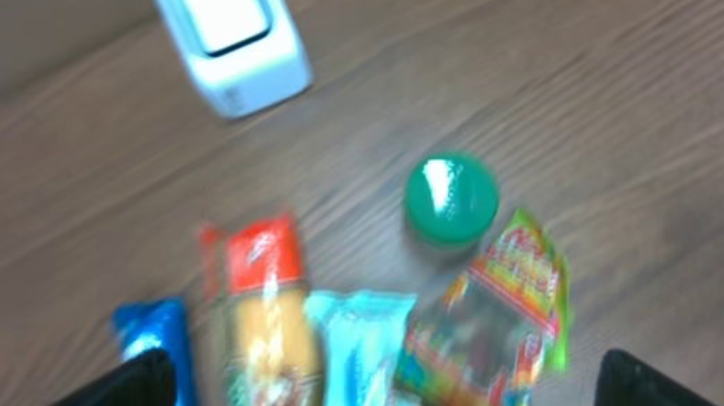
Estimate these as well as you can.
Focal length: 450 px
Q: Swiping the pasta packet @ x=483, y=338 away from the gripper: right or left, from the camera's view?
A: right
Q: If you reflected this image in a mirror held along its bottom edge, would the reflection show the pasta packet @ x=483, y=338 to the left or right of the blue packet @ x=150, y=323?
A: right
Q: If the gripper closed right now aiming at the blue packet @ x=150, y=323, on which side of the gripper, from the camera's view, would the blue packet @ x=150, y=323 be left behind, left or right?
A: left
